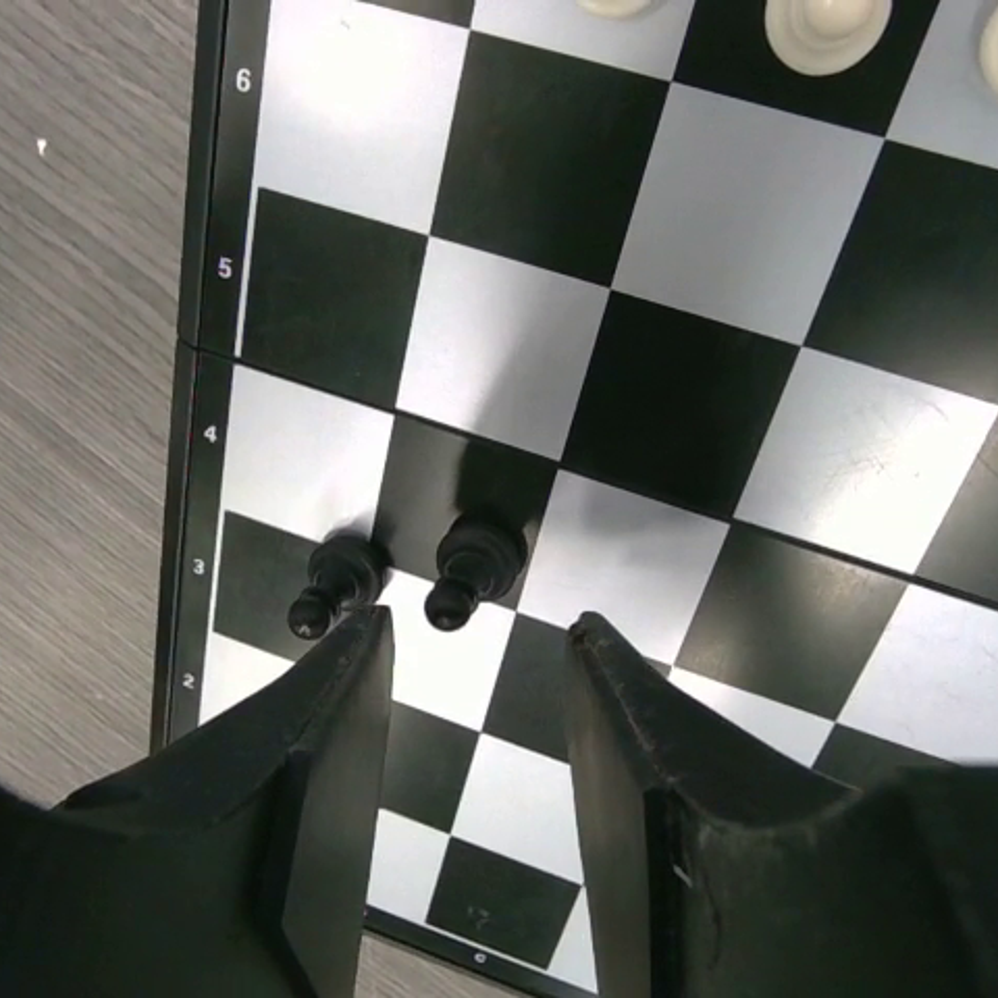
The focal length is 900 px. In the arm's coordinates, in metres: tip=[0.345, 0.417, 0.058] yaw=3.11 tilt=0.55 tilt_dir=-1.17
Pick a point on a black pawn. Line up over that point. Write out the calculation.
Black pawn: at (479, 560)
Spot straight below the gripper: (489, 587)
Gap right in the image ≈ -0.003 m
Gap up in the image ≈ 0.003 m
Image right, in the arm's axes = (cos(yaw), sin(yaw)) = (cos(3.11), sin(3.11)) = (-1.000, 0.032)
Image up, in the arm's axes = (-sin(yaw), cos(yaw)) = (-0.032, -1.000)
Move = gap right * image right + gap up * image up = -0.003 * (-1.000, 0.032) + 0.003 * (-0.032, -1.000) = (0.003, -0.003) m
Target = tip + move = (0.345, 0.417) + (0.003, -0.003) = (0.348, 0.414) m
Distance to move = sqrt(0.003^2 + (-0.003)^2) = 0.004 m
Lined up before the move (within 0.02 m)? 0.004 < 0.02, so yes
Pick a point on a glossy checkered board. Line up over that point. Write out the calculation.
Glossy checkered board: at (888, 358)
Spot straight below the gripper: (489, 587)
Gap right in the image ≈ 0.062 m
Gap up in the image ≈ 0.043 m
Image right, in the arm's axes = (cos(yaw), sin(yaw)) = (cos(3.11), sin(3.11)) = (-1.000, 0.032)
Image up, in the arm's axes = (-sin(yaw), cos(yaw)) = (-0.032, -1.000)
Move = gap right * image right + gap up * image up = 0.062 * (-1.000, 0.032) + 0.043 * (-0.032, -1.000) = (-0.063, -0.041) m
Target = tip + move = (0.345, 0.417) + (-0.063, -0.041) = (0.282, 0.376) m
Distance to move = sqrt((-0.063)^2 + (-0.041)^2) = 0.075 m
Lined up before the move (within 0.02 m)? 0.075 >= 0.02, so no
